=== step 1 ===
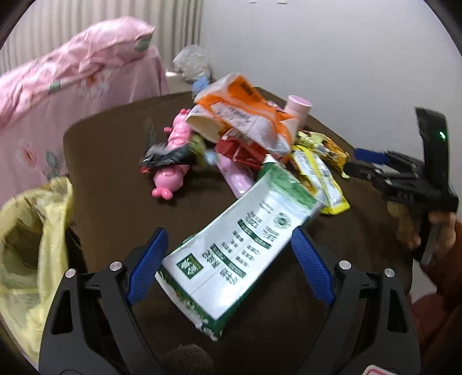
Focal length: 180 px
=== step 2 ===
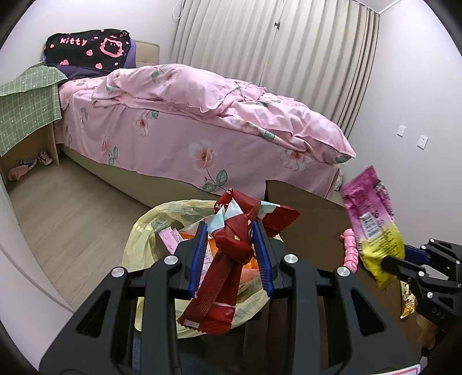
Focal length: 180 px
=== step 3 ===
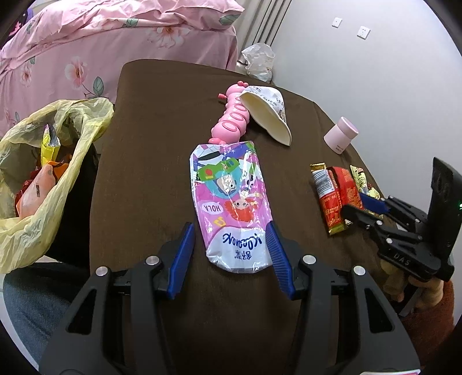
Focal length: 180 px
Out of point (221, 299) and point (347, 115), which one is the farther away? point (347, 115)
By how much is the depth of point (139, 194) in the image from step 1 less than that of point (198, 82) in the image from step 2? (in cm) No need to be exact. 32
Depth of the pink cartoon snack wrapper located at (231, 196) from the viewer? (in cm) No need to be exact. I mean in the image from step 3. 13
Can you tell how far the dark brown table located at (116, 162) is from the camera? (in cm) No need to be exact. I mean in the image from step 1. 19
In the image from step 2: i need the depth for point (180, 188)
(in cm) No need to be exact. 73
